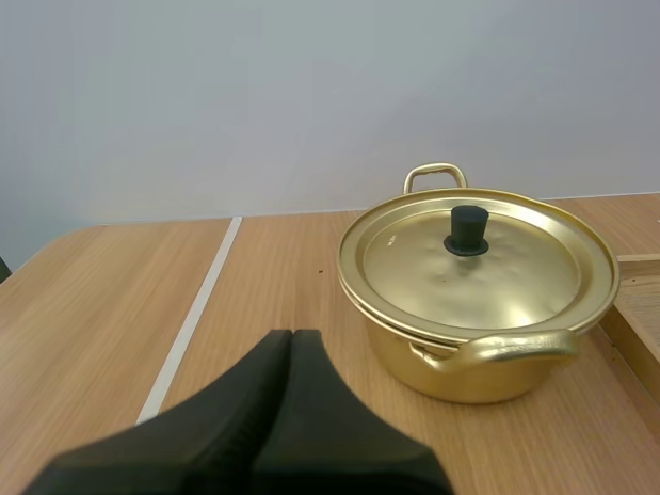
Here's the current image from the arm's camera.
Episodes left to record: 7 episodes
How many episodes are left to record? There are 7 episodes left to record.
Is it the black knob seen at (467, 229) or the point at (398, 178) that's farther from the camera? The point at (398, 178).
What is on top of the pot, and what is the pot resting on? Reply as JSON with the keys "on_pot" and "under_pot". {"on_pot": "lid", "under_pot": "table"}
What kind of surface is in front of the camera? It is a light brown wooden tabletop with a pale wall behind it.
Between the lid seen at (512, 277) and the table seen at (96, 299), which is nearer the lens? The lid.
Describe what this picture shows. A gold-coloured pot with two handles and a black-knobbed lid sits on a wooden table, with a dark gripper in the foreground.
